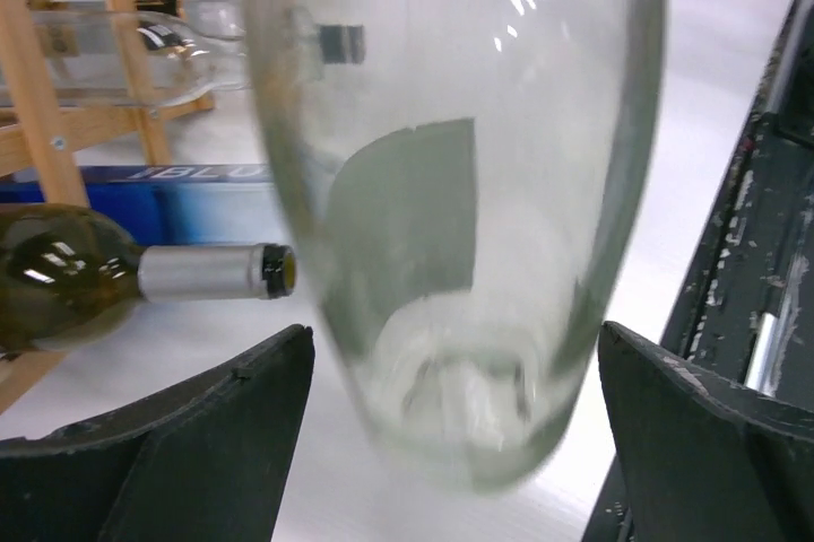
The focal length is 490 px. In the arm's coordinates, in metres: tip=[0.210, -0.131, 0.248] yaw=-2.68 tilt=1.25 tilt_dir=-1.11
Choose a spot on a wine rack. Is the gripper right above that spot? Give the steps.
Wine rack: at (31, 134)
Going straight down, the gripper lands at: (459, 411)
Error right in the picture ≈ -0.222 m
Error up in the picture ≈ 0.124 m
Picture right, in the arm's axes = (cos(yaw), sin(yaw)) = (cos(-2.68), sin(-2.68)) = (-0.895, -0.445)
Picture up, in the arm's axes = (-sin(yaw), cos(yaw)) = (0.445, -0.895)
Move = error right × picture right + error up × picture up = -0.222 × (-0.895, -0.445) + 0.124 × (0.445, -0.895) = (0.254, -0.012) m
New position = tip + move = (0.210, -0.131) + (0.254, -0.012) = (0.464, -0.143) m
Length of the move = √(0.254² + (-0.012)²) = 0.254 m
Lined up (within 0.02 m)? 0.254 ≥ 0.02, so no
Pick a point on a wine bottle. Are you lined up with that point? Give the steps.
Wine bottle: at (63, 273)
Going straight down, the gripper lands at: (459, 411)
Error right in the picture ≈ -0.184 m
Error up in the picture ≈ 0.046 m
Picture right, in the arm's axes = (cos(yaw), sin(yaw)) = (cos(-2.68), sin(-2.68)) = (-0.895, -0.445)
Picture up, in the arm's axes = (-sin(yaw), cos(yaw)) = (0.445, -0.895)
Move = error right × picture right + error up × picture up = -0.184 × (-0.895, -0.445) + 0.046 × (0.445, -0.895) = (0.185, 0.041) m
New position = tip + move = (0.210, -0.131) + (0.185, 0.041) = (0.395, -0.090) m
Length of the move = √(0.185² + 0.041²) = 0.189 m
Lined up (within 0.02 m)? 0.189 ≥ 0.02, so no
